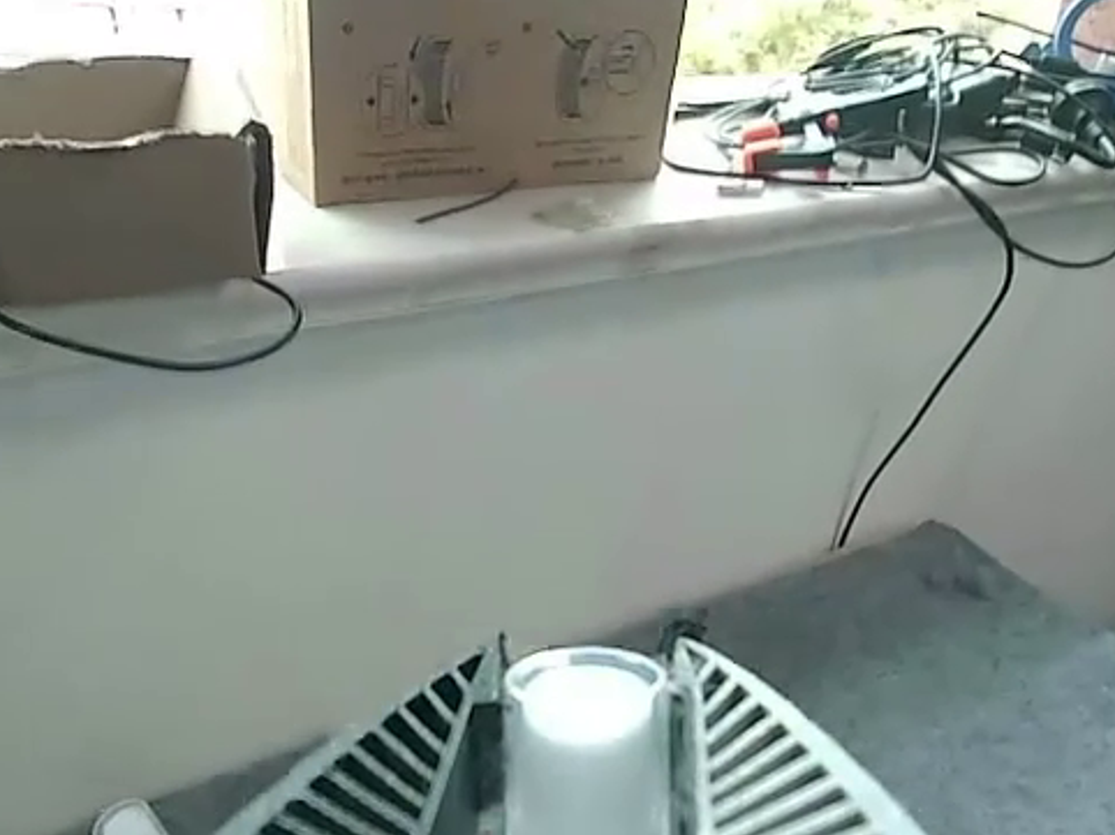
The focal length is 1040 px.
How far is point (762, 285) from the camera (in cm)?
58.4
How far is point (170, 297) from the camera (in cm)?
36.4
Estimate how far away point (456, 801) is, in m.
0.111
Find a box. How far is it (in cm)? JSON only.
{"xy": [433, 77], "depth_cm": 45.8}
